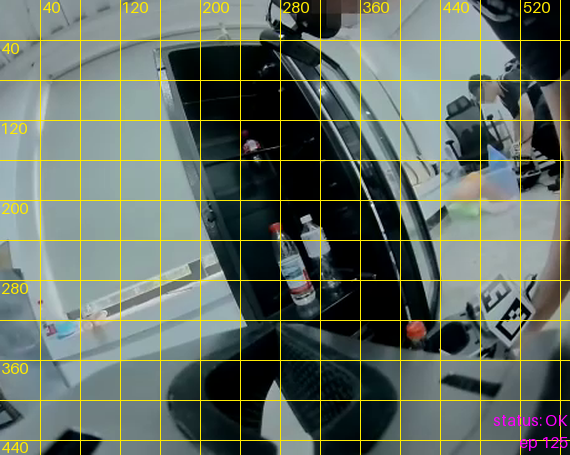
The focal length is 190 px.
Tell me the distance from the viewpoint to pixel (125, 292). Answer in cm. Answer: 84.8 cm.
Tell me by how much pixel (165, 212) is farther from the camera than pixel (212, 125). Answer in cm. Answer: 40.0 cm.
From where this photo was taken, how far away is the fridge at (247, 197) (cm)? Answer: 59.9 cm.
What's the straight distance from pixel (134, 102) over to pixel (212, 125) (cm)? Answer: 112.4 cm.
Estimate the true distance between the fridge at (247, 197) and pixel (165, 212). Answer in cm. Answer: 69.7 cm.
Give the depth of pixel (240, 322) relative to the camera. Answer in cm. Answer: 84.5 cm.
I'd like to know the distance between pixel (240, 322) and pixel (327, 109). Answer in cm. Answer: 93.8 cm.
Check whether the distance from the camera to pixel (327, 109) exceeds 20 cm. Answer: Yes.
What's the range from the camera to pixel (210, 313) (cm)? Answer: 80.0 cm.
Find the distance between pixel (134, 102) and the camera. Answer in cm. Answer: 98.3 cm.
